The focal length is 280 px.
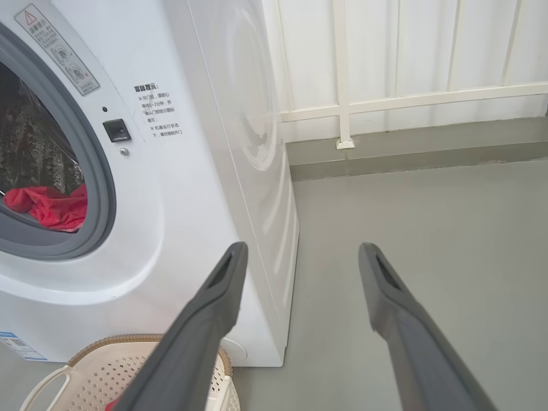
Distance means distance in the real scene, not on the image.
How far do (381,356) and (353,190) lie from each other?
1.849 ft

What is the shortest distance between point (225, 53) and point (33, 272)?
17.41 inches

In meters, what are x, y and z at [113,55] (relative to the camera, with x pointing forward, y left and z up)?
(0.233, 0.131, 0.123)

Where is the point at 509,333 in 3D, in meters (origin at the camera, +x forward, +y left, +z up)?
(0.459, -0.419, -0.228)

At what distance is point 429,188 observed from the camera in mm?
869

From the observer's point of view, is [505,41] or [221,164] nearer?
[221,164]

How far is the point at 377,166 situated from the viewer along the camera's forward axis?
1.00 metres

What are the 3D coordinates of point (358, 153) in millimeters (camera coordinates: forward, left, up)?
(1041, -321, 195)

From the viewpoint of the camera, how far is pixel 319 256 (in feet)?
2.38

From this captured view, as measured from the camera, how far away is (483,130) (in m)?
1.00

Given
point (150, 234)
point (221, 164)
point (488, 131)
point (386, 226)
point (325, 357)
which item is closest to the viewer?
point (221, 164)

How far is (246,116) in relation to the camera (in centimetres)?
39.0

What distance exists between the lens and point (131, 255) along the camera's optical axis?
1.291 feet

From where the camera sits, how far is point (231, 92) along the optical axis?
1.105ft

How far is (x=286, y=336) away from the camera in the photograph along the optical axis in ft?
1.75

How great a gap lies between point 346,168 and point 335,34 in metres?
0.44

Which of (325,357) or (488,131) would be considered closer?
(325,357)

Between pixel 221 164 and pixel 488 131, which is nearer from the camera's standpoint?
pixel 221 164

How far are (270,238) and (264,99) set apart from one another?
0.25 metres

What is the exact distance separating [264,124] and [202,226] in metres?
0.24

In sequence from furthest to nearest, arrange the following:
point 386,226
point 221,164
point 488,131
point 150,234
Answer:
1. point 488,131
2. point 386,226
3. point 150,234
4. point 221,164

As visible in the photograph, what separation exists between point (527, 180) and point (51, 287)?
1.21 m

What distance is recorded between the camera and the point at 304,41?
961 mm
